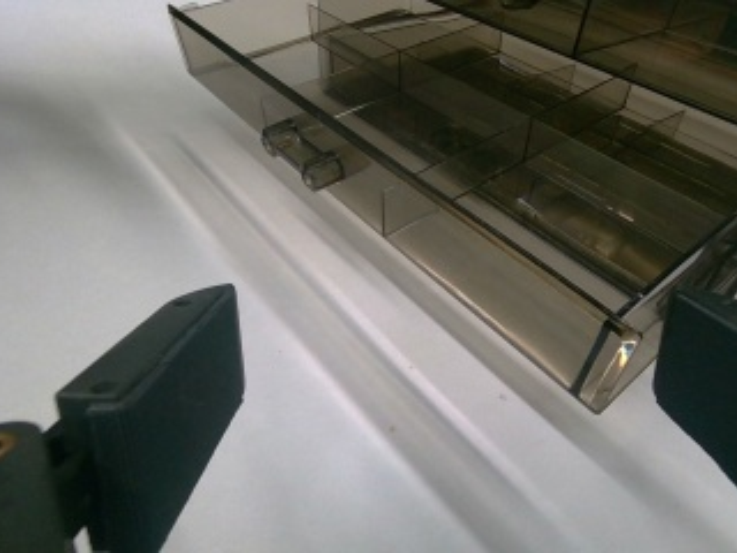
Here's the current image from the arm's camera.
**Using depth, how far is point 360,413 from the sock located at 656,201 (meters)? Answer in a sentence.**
No sock in view, so I can't say.

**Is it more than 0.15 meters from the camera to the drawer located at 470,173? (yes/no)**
Yes

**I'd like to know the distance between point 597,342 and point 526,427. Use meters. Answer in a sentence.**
Between point 597,342 and point 526,427, the distance is 0.051 meters.

